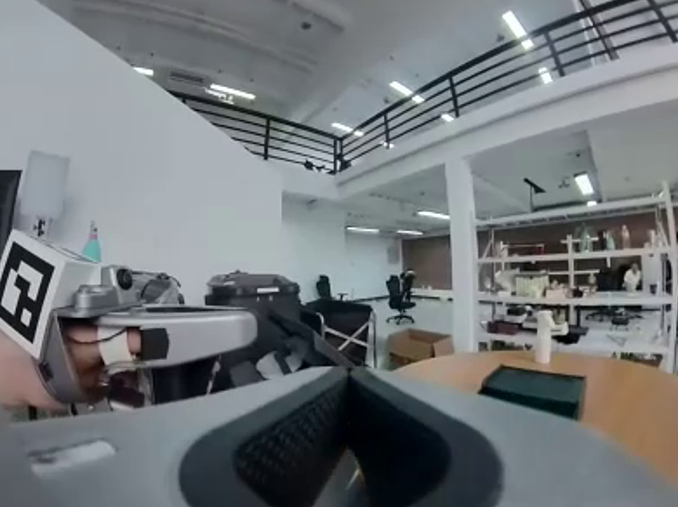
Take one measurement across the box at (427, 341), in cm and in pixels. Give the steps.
Physical size ≈ 70.5 cm
Edge pixels: (388, 351), (449, 336)
Size in pixels = √((449 − 388)² + (351 − 336)²) = 63 px
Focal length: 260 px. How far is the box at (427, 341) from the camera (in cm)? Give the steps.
Distance = focal length × physical size / size in pixels = 260 × 70.5 / 63 = 291.0 cm
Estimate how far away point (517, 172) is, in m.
3.747
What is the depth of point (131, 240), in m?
1.410
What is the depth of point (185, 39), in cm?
411.8
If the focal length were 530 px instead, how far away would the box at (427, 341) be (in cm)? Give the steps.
Distance = focal length × physical size / size in pixels = 530 × 70.5 / 63 = 593.1 cm
